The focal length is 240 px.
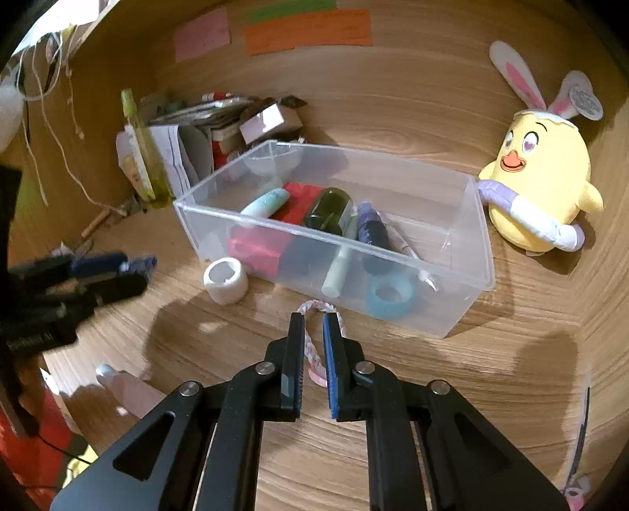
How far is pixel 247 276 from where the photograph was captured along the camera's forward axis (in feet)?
0.76

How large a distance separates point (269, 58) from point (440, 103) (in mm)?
277

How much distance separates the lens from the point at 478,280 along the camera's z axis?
11.5 centimetres

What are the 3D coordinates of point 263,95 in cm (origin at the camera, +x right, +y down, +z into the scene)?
(-8.1, -28.5, 34.3)

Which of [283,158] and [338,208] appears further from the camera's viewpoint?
[283,158]

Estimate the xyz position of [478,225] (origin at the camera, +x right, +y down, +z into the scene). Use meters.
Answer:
(0.133, -0.028, 0.157)

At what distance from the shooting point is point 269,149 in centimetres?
29.3

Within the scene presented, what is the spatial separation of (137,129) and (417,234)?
1.385 ft

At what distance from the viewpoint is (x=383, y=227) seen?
0.20m

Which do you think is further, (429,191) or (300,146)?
(300,146)

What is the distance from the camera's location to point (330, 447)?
120 mm

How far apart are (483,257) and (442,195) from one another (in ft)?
0.44

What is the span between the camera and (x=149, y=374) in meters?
0.16

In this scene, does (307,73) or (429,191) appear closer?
(429,191)

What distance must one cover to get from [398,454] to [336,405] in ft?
0.09

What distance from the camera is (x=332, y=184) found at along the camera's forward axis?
0.29 meters

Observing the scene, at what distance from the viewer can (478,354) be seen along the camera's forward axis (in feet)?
0.49

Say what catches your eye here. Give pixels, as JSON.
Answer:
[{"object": "clear plastic bin", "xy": [477, 251]}]
